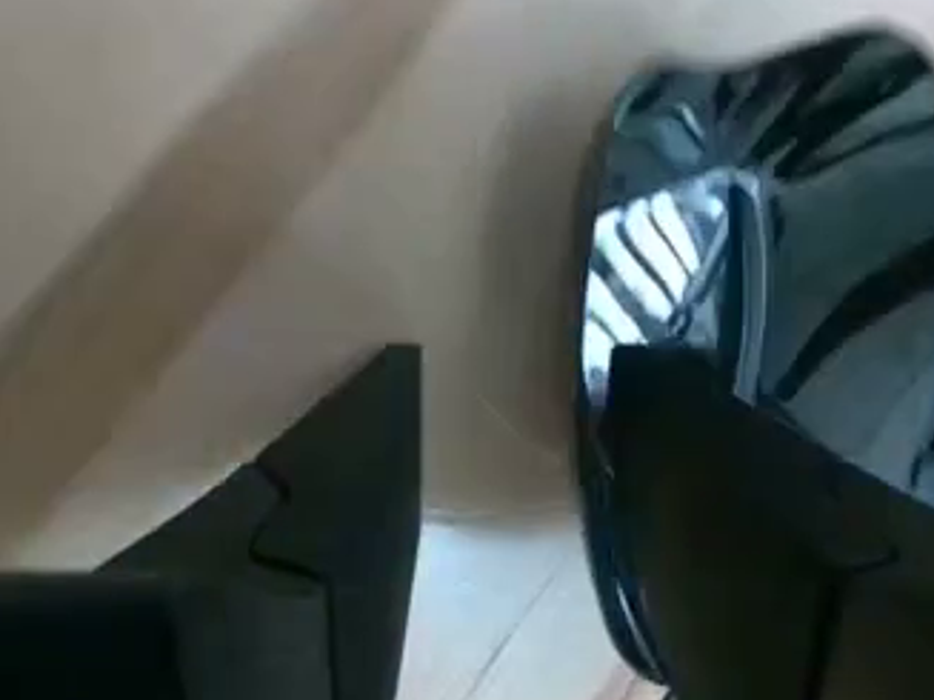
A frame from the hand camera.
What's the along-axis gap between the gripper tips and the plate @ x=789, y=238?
0.032 metres
